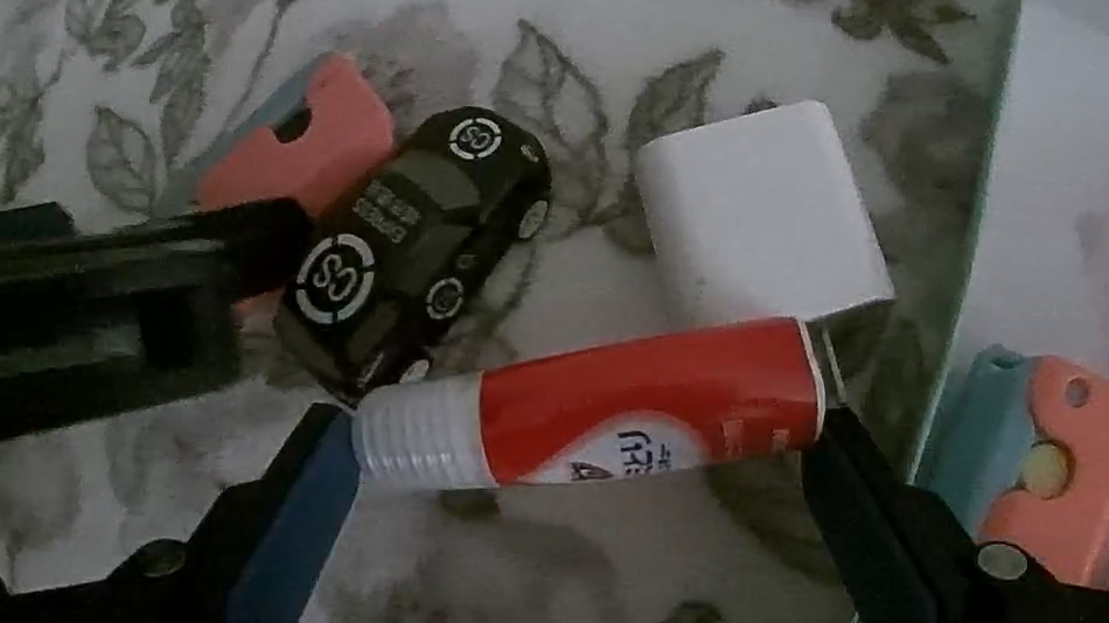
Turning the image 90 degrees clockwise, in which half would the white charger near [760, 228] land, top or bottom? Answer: bottom
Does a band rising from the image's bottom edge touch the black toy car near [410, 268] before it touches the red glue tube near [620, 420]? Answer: no
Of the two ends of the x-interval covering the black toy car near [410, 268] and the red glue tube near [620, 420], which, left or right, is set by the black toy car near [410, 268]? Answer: left
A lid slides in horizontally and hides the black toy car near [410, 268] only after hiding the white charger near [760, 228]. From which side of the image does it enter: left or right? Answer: right
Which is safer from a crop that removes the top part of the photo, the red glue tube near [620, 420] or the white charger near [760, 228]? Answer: the red glue tube
